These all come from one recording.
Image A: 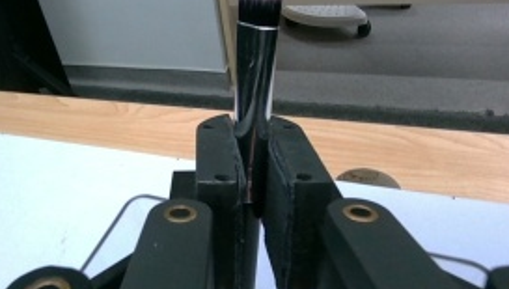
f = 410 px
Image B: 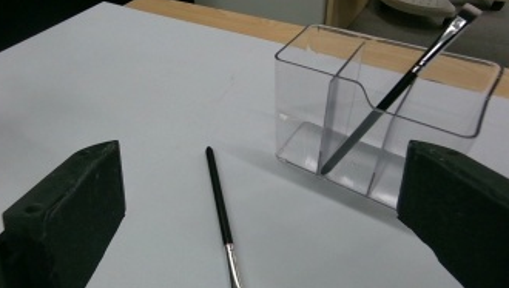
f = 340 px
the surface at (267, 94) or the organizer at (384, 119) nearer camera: The organizer at (384, 119)
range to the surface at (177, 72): 0.41 m
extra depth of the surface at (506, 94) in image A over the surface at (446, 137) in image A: 1.03 m
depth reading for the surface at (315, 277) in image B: 0.22 m
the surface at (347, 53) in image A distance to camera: 1.68 m
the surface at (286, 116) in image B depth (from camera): 0.26 m
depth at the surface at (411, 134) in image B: 0.21 m
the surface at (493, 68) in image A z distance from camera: 1.51 m
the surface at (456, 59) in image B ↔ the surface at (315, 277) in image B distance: 0.17 m
